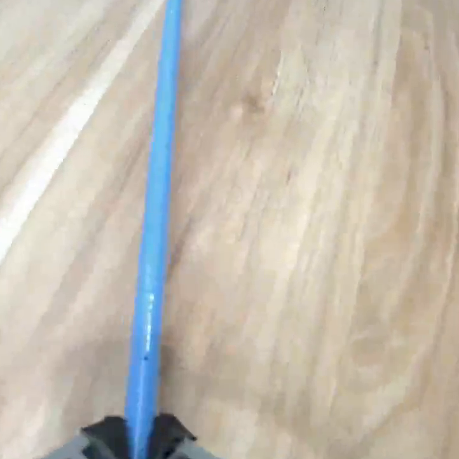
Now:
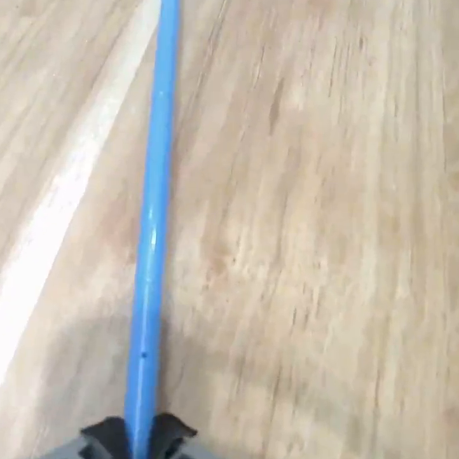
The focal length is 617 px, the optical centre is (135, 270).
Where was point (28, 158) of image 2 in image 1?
out of view
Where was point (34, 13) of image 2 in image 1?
out of view
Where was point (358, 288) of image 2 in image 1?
out of view
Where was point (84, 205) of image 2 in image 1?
out of view
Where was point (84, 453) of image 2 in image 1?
on the gripper
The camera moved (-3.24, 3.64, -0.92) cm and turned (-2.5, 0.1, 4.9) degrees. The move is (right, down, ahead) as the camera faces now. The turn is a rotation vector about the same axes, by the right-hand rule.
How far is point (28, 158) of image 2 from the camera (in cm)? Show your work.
In image 1: out of view, so can't triangulate
Depth by eye ≈ 17.5 cm
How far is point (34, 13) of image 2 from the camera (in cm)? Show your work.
In image 1: out of view, so can't triangulate
Depth by eye ≈ 21.2 cm
